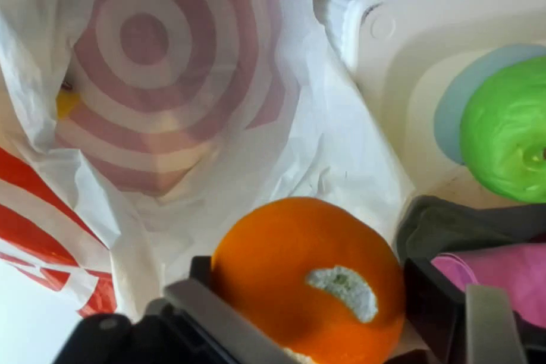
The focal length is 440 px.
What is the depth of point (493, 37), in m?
0.260
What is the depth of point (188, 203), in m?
0.463
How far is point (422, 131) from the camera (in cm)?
29.3
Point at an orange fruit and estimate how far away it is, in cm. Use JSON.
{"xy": [275, 249], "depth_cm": 14.0}
